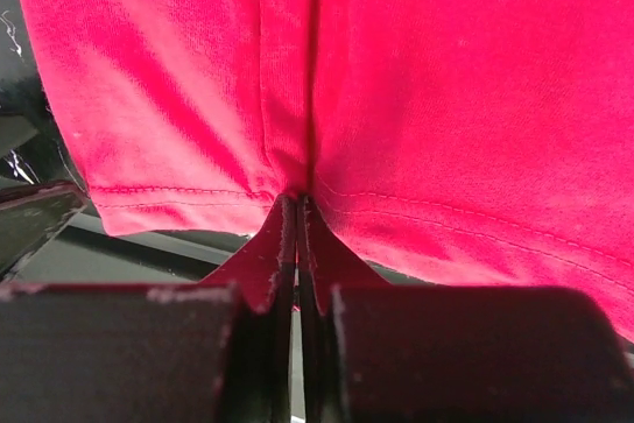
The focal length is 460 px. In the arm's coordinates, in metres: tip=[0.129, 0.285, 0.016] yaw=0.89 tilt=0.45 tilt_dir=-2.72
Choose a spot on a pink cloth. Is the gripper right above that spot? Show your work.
Pink cloth: at (422, 47)
Going straight down, the gripper lands at: (296, 207)
Error right in the picture ≈ 0.031 m
Error up in the picture ≈ 0.063 m
Picture right, in the arm's axes = (cos(yaw), sin(yaw)) = (cos(0.89), sin(0.89)) = (0.629, 0.777)
Picture up, in the arm's axes = (-sin(yaw), cos(yaw)) = (-0.777, 0.629)
Move = error right * picture right + error up * picture up = 0.031 * (0.629, 0.777) + 0.063 * (-0.777, 0.629) = (-0.029, 0.064) m
Target = tip + move = (0.129, 0.285) + (-0.029, 0.064) = (0.100, 0.349) m
Length of the move = sqrt((-0.029)^2 + 0.064^2) = 0.070 m
Lined up (within 0.02 m)? 0.070 >= 0.02, so no
